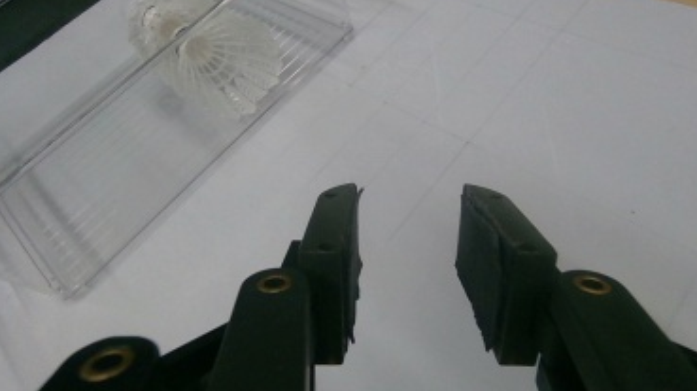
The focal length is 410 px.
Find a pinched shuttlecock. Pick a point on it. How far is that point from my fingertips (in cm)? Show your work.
Where the fingertips would meet: at (409, 233), depth: about 11.2 cm
Pinched shuttlecock: at (235, 84), depth: about 28.6 cm
Forward = object depth - fingertip depth = 28.6 - 11.2 = 17.4 cm
Right of the fingertips: about -10.8 cm
Down from the fingertips: about -9.4 cm
Distance = sqrt(forward^2 + right^2 + down^2) = sqrt(17.4^2 + (-10.8)^2 + (-9.4)^2) = 22.5 cm
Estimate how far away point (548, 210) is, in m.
0.201
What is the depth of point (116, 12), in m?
0.378
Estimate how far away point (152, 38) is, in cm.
26.2
